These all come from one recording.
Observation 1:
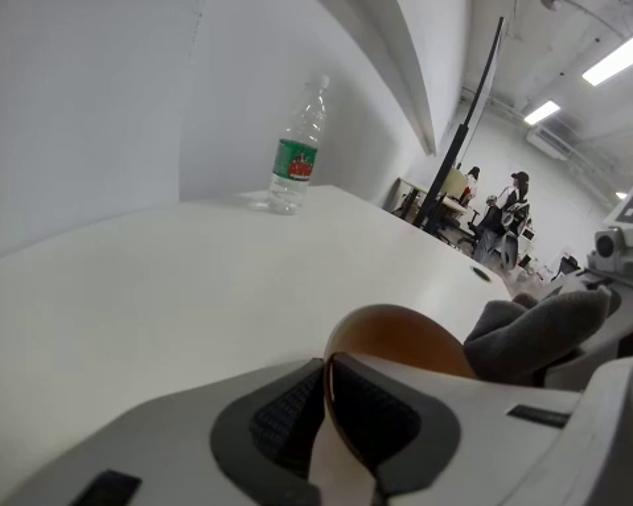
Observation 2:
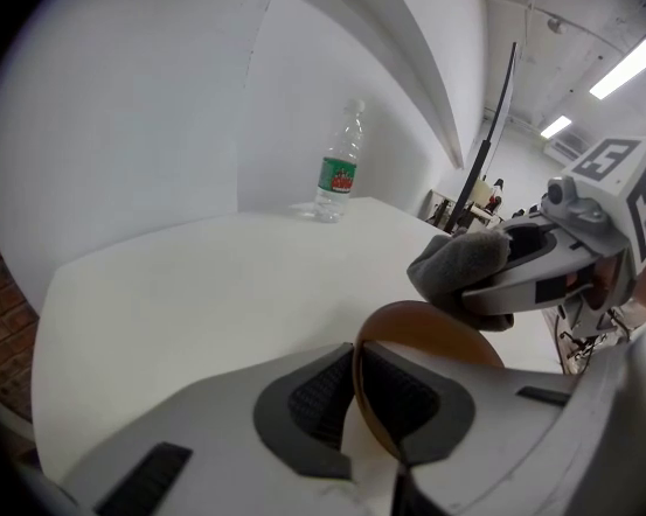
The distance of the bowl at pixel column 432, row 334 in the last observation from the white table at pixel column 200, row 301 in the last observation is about 8.6 inches.
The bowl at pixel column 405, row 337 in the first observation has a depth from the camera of 5.7 inches.
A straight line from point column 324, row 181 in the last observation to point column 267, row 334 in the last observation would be 10.3 inches long.
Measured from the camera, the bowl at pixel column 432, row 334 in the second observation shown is 5.2 inches away.
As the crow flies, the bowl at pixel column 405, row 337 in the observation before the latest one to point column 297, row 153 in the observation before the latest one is 10.8 inches.
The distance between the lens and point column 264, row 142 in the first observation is 22.1 inches.
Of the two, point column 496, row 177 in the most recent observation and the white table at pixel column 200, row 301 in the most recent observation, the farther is point column 496, row 177 in the most recent observation.
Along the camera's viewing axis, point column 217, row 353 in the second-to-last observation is 4.9 inches out.
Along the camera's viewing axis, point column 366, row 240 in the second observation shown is 12.4 inches out.
